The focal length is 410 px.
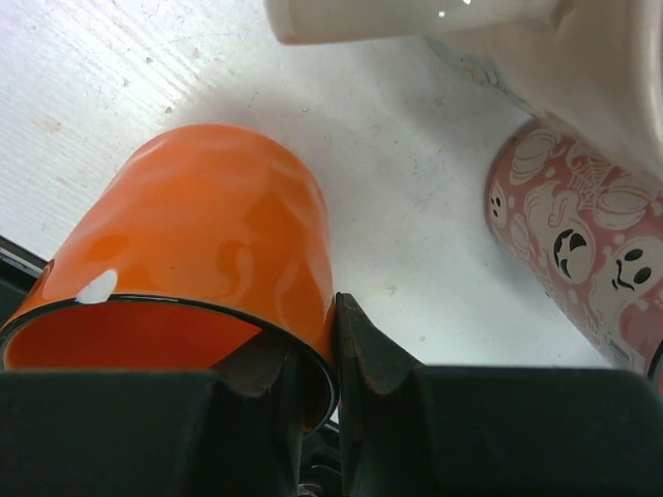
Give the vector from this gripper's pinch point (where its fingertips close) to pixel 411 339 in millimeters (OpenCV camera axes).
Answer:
(55, 40, 109)

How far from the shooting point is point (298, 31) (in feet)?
0.227

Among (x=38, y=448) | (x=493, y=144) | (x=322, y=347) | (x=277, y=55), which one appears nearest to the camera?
(x=38, y=448)

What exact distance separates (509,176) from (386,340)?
12.7cm

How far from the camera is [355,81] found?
0.585 feet

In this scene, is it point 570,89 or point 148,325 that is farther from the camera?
point 148,325

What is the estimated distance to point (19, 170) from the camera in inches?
7.31

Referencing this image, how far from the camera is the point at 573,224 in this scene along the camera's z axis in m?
0.144

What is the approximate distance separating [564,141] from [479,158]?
42mm

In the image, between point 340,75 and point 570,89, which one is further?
point 340,75

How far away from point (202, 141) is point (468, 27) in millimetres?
85

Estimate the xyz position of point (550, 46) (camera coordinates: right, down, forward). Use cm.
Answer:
(3.6, -3.3, 6.6)

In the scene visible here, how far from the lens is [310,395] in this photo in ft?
0.396

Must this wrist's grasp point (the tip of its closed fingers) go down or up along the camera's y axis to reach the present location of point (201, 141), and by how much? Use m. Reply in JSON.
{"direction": "up", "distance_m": 0.051}

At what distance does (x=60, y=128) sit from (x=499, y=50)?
181 mm

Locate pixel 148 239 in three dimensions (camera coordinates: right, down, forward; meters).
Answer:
(-0.040, -0.002, 0.091)

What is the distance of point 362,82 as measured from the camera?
0.179 m

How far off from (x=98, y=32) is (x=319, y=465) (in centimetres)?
30.0

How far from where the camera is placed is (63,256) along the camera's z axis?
95 mm

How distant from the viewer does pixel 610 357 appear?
0.433ft

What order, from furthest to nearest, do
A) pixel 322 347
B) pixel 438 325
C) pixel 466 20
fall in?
pixel 438 325, pixel 322 347, pixel 466 20

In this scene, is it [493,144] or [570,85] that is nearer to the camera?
[570,85]

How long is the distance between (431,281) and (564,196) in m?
0.098

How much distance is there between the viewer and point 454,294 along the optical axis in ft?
0.797

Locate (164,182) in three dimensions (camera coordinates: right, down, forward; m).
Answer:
(-0.042, -0.017, 0.105)

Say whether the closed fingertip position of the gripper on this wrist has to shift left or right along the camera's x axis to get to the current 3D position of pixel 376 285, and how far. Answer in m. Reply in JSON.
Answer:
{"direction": "right", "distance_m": 0.030}

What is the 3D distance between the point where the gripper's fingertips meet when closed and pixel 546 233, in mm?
91
